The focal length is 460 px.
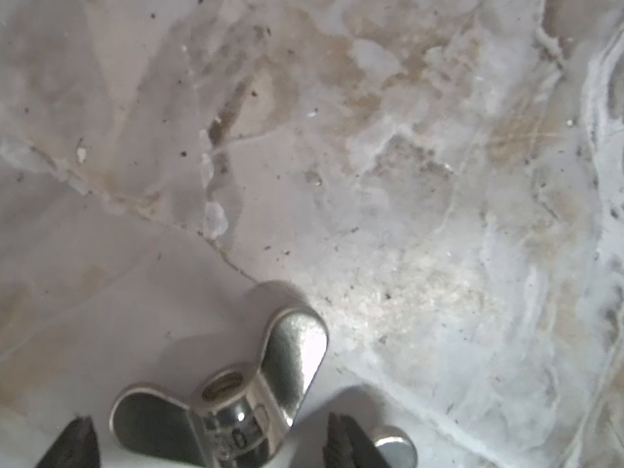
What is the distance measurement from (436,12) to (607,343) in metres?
0.10

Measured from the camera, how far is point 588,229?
0.14 m

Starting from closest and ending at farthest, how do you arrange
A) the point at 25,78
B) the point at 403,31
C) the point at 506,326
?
the point at 25,78
the point at 403,31
the point at 506,326

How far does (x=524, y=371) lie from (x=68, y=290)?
0.12 meters

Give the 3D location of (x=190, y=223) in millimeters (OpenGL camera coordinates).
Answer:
(-30, 2, -112)

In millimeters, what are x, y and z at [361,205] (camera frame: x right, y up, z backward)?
(11, 7, -122)

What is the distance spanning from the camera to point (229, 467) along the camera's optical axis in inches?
4.29

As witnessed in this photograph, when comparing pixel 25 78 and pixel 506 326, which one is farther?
pixel 506 326

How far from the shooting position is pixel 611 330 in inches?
5.80

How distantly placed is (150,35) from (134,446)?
9.5cm

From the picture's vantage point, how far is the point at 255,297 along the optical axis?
4.72 inches

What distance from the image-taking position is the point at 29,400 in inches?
4.37

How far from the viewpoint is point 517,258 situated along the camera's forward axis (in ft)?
0.45

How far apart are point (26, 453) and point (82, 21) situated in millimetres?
103

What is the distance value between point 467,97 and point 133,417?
0.11 metres

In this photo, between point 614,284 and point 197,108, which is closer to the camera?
point 197,108

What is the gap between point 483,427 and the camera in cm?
14.4

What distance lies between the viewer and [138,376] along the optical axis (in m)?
0.12

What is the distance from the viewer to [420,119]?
121 mm

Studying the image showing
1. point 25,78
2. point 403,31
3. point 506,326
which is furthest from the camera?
point 506,326

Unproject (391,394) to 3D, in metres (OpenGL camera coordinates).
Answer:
(0.019, -0.039, -0.135)

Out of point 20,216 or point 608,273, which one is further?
point 608,273
